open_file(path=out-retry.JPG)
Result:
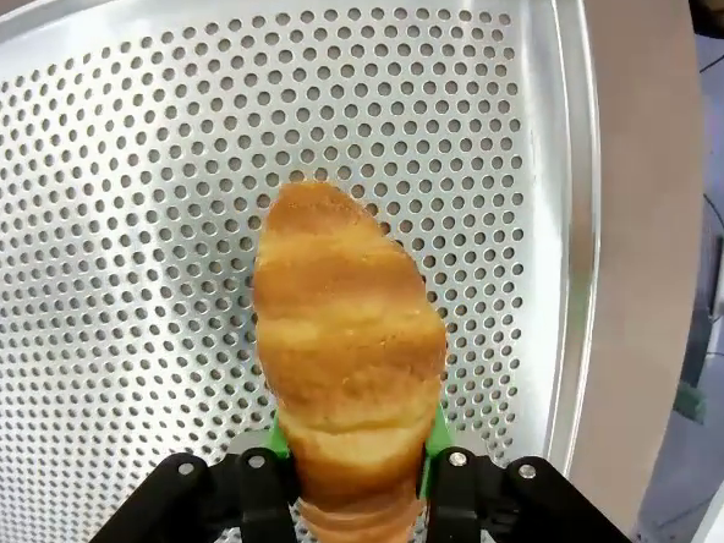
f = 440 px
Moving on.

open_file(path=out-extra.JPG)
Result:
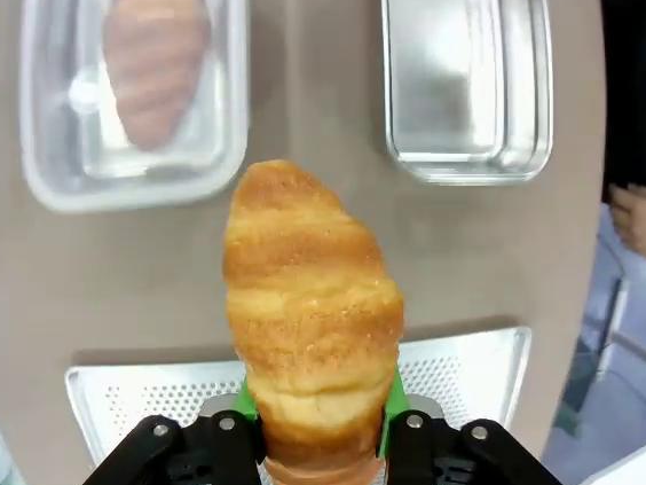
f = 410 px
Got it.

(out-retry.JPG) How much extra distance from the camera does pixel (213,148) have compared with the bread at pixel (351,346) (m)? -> 0.038 m.
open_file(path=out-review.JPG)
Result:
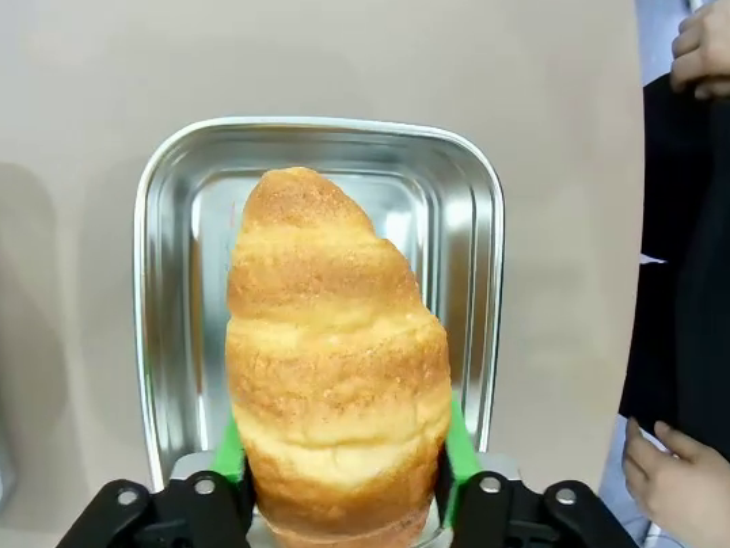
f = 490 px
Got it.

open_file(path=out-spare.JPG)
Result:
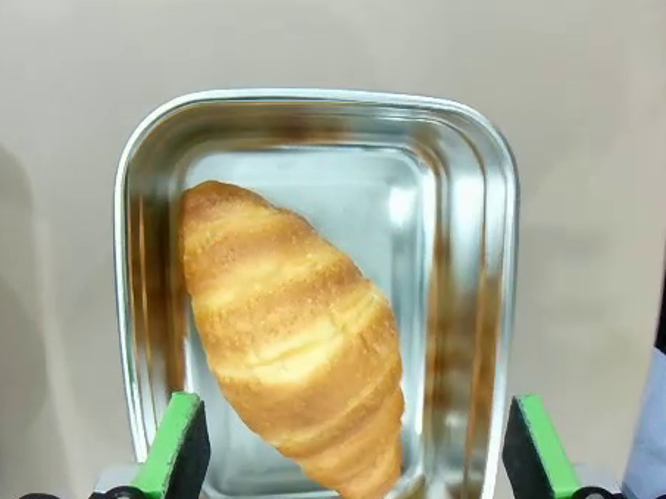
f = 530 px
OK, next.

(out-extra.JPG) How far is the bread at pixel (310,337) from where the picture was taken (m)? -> 0.100 m.
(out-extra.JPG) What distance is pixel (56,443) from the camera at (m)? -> 0.299 m.
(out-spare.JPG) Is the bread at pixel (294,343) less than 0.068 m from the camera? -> No.
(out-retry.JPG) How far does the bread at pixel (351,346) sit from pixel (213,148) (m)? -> 0.085 m or so.
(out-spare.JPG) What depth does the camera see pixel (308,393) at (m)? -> It's 0.169 m away.
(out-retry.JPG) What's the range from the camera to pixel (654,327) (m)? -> Estimated at 0.185 m.
